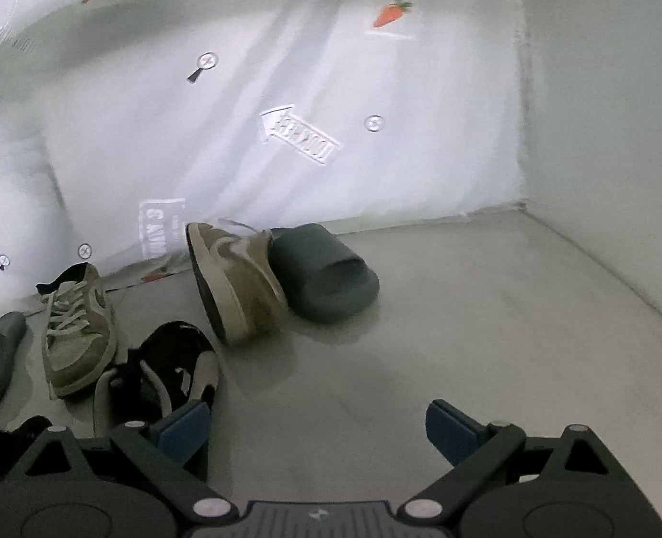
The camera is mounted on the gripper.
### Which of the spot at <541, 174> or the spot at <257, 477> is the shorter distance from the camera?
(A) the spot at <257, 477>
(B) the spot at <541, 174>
(A) the spot at <257, 477>

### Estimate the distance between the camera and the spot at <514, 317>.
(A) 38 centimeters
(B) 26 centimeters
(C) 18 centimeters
(A) 38 centimeters

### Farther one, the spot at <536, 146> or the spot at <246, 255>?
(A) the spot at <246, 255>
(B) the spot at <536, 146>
(B) the spot at <536, 146>

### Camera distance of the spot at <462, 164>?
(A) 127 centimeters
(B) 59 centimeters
(B) 59 centimeters

